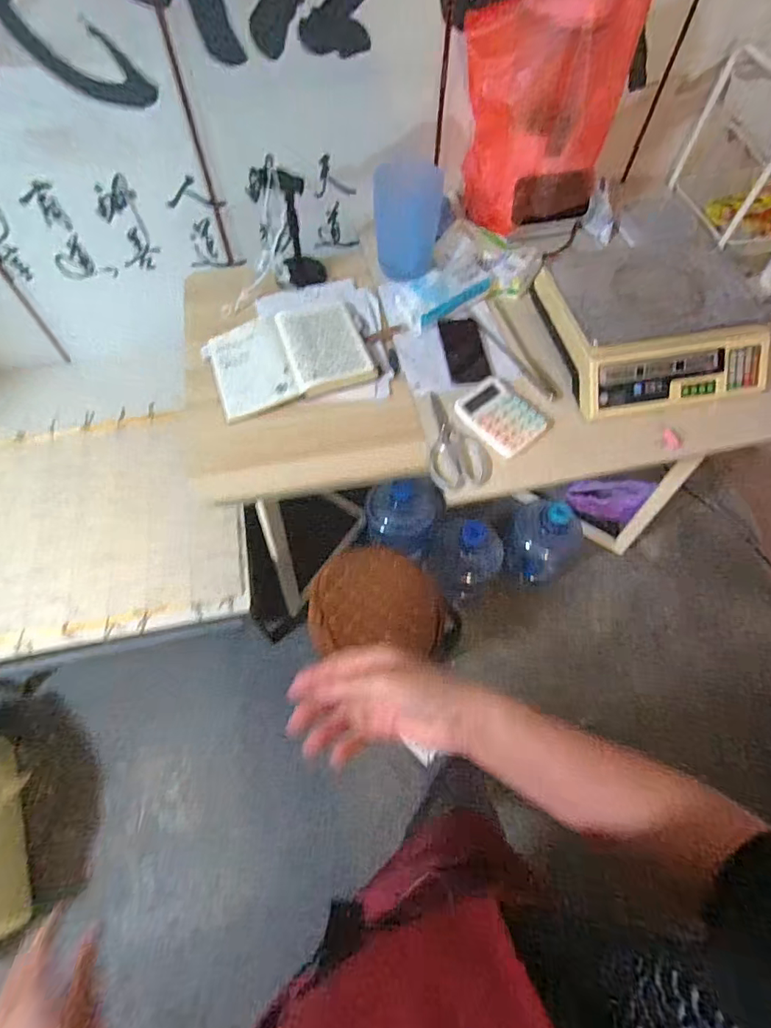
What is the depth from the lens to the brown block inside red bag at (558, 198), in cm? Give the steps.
Edges: (512, 204), (592, 193)
Actual size across the view ~ 16.8 cm
Size in pixels = sqrt((592 - 512)**2 + (204 - 193)**2) = 81 px
Focal length ~ 480 px
Distance from the camera = focal length * actual size / size in pixels = 480 * 16.8 / 81 = 99.6 cm
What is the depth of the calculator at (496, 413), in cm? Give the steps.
Edges: (472, 389), (530, 446)
Actual size across the view ~ 14.2 cm
Size in pixels = sqrt((530 - 472)**2 + (446 - 389)**2) = 81 px
Distance from the camera = focal length * actual size / size in pixels = 480 * 14.2 / 81 = 84.1 cm
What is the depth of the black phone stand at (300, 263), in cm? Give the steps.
Edges: (286, 170), (310, 286)
Actual size across the view ~ 23.4 cm
Size in pixels = sqrt((310 - 286)**2 + (286 - 170)**2) = 118 px
Distance from the camera = focal length * actual size / size in pixels = 480 * 23.4 / 118 = 95.2 cm
